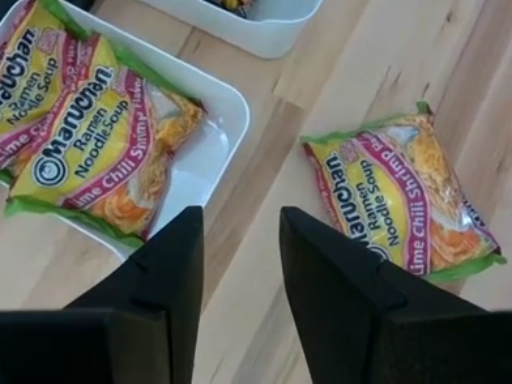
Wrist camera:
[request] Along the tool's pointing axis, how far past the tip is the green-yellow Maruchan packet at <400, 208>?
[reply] The green-yellow Maruchan packet at <400, 208> is 0.188 meters ahead.
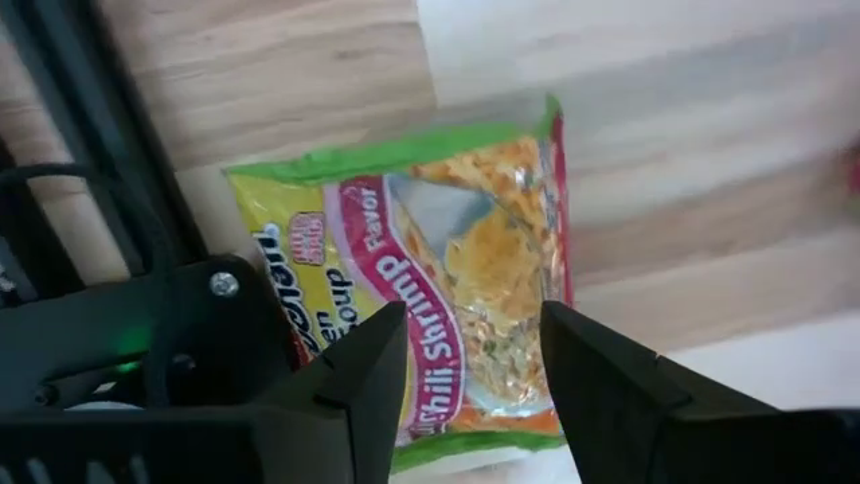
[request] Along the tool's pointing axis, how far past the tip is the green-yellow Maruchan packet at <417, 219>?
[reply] The green-yellow Maruchan packet at <417, 219> is 0.037 meters ahead.
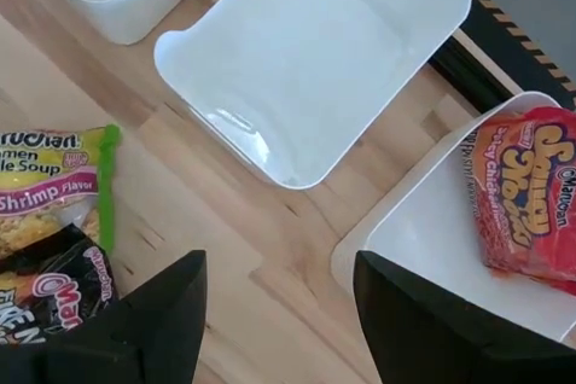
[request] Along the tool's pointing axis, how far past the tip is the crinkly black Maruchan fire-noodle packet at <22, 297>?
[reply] The crinkly black Maruchan fire-noodle packet at <22, 297> is 0.128 meters ahead.
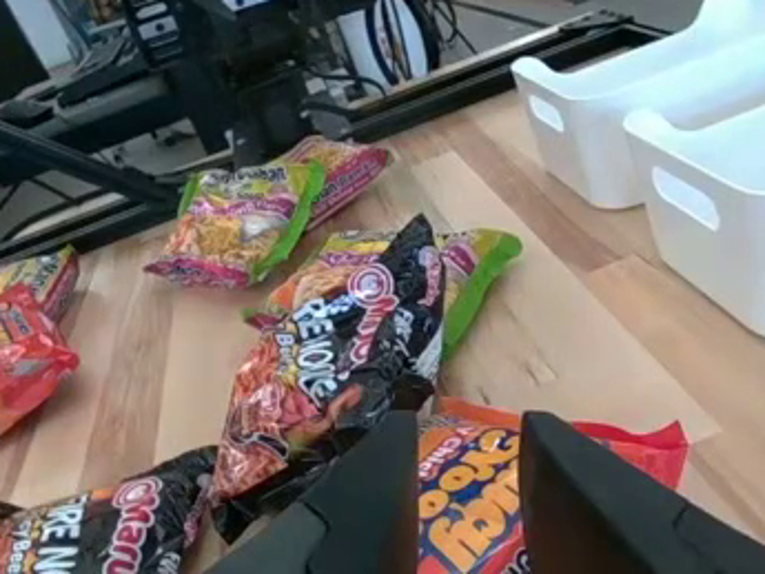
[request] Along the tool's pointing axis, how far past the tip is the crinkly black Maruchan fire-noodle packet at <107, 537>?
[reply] The crinkly black Maruchan fire-noodle packet at <107, 537> is 0.168 meters ahead.
